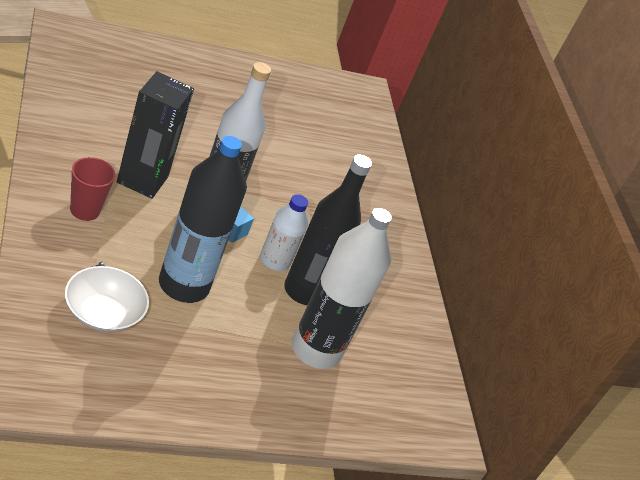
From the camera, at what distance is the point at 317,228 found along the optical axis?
1706 mm

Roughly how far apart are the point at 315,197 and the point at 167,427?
633 millimetres

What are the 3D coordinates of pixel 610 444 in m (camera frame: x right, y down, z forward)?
(0.800, 0.563, 2.905)

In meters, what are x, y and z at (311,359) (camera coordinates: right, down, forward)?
(-0.014, 0.193, 1.704)

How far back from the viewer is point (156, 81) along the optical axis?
1774 millimetres

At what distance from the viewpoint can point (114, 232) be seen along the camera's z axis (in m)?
1.789

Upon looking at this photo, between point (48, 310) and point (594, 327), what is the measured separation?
828 mm

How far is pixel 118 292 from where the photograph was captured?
1.684m

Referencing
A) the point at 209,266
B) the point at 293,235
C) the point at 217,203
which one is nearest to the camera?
the point at 217,203

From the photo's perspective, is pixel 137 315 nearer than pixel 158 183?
Yes

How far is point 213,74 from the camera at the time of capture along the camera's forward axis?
2.201 meters

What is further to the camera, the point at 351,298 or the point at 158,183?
the point at 158,183

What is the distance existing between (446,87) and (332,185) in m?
0.360

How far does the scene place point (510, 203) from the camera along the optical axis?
1.870 meters

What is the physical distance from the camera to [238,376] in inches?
65.09

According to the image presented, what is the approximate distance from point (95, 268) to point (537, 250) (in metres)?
0.722

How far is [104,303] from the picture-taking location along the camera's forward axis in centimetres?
166.6
